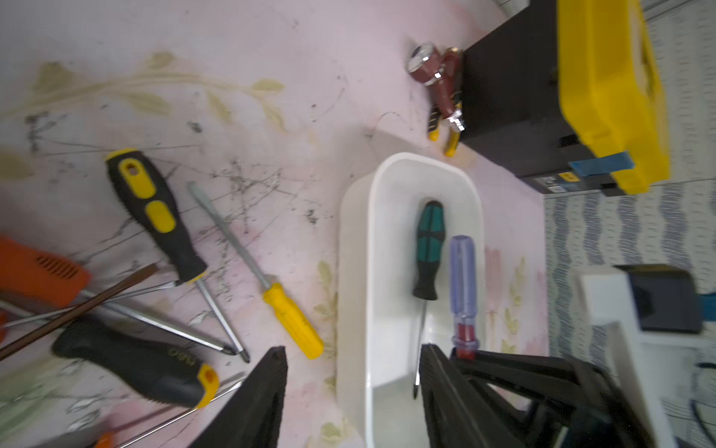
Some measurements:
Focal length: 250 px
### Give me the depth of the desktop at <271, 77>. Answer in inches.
8.7 in

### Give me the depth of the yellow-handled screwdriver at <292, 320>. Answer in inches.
8.0 in

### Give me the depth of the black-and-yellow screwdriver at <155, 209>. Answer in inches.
6.0 in

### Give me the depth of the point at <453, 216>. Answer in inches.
12.0 in

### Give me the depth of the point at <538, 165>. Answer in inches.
16.4 in

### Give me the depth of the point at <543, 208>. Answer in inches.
22.4 in

